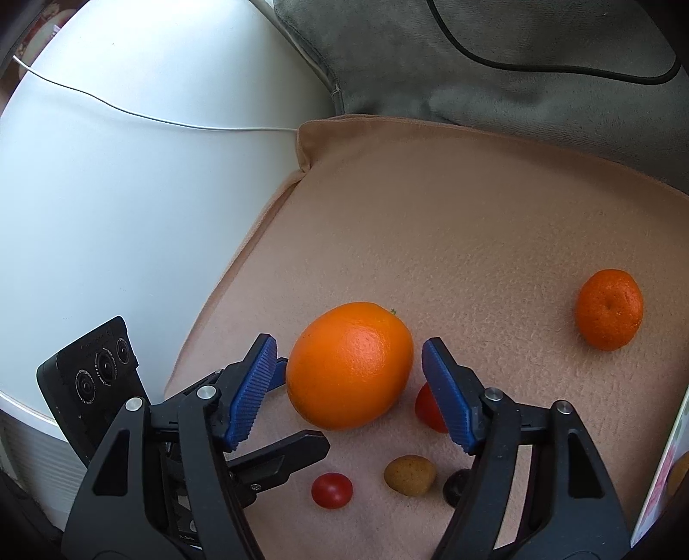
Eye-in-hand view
Of the two, the peach cloth at column 473, row 224 and the big orange at column 349, row 366, which is closest to the camera?
Answer: big orange
Is pixel column 334, row 86 nearer the camera than the red tomato at column 428, row 409 is?
Answer: Nope.
What's the depth to the dark round fruit at column 456, row 486? [centimetres] Roughly is fine.
Answer: 9
